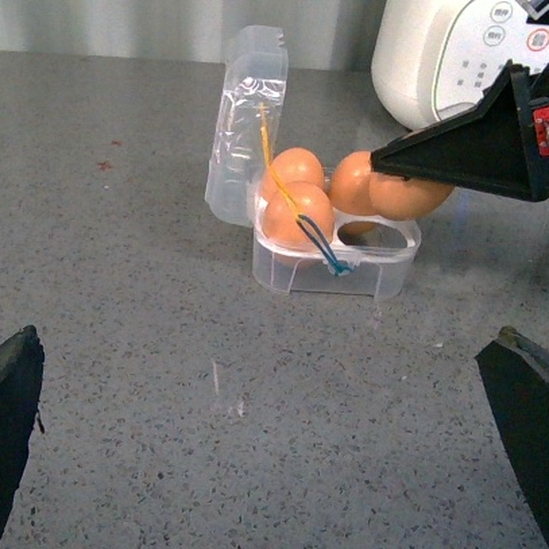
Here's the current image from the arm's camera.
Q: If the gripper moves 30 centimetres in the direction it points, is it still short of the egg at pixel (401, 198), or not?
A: no
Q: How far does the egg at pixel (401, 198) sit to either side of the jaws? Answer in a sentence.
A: Lining my fingers up with the egg at pixel (401, 198) takes a sideways move of 9.6 centimetres right.
